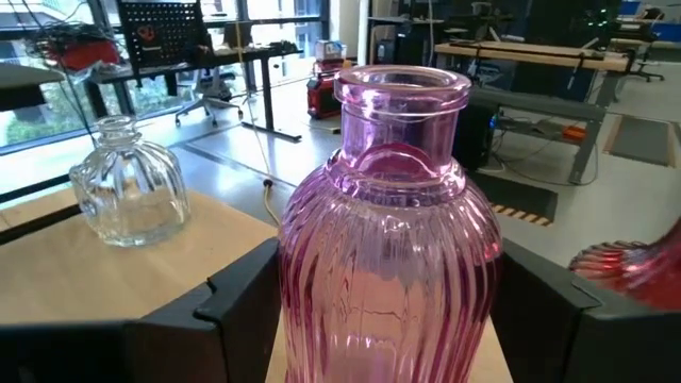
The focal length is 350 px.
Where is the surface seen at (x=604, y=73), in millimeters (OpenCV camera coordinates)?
(1697, -782, 2256)

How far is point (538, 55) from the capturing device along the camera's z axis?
7.472ft

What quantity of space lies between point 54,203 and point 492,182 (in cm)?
239.1

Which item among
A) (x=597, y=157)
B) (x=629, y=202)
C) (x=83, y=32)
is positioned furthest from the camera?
(x=597, y=157)

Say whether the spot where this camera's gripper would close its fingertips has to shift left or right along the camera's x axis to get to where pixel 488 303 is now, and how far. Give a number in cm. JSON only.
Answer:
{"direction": "right", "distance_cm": 2.5}

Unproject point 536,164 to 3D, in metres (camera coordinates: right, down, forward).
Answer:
(1.474, -0.218, 2.681)

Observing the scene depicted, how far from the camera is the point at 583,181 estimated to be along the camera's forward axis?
2475mm

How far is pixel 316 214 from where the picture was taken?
0.09 m

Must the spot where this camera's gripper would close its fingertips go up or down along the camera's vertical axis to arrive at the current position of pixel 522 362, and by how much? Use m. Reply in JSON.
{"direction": "down", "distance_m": 0.020}

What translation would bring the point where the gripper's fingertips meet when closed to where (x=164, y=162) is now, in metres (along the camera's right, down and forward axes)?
(-0.139, -0.040, 0.132)

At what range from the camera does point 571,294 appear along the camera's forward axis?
68 millimetres

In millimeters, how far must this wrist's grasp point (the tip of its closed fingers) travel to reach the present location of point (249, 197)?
2249

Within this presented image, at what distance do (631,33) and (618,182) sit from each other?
3.300 ft

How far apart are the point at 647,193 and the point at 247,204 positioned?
2713 mm

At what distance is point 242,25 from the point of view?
8.413 feet

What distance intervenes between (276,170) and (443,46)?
1.61m

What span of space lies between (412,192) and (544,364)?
1.78 inches

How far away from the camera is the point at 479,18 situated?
2.79m

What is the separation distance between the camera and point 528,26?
2797 mm

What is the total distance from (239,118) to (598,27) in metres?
3.11

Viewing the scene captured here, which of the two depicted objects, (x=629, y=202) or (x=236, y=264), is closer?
(x=236, y=264)

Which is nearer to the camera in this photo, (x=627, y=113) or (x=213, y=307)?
(x=213, y=307)

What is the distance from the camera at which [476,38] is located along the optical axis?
2798 millimetres

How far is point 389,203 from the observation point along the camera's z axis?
81 mm

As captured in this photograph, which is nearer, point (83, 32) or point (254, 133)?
point (83, 32)

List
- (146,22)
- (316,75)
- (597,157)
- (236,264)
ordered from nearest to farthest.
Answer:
(236,264)
(146,22)
(597,157)
(316,75)

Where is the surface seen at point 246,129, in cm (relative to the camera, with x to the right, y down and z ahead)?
(-98.3, -60.9, 333.4)
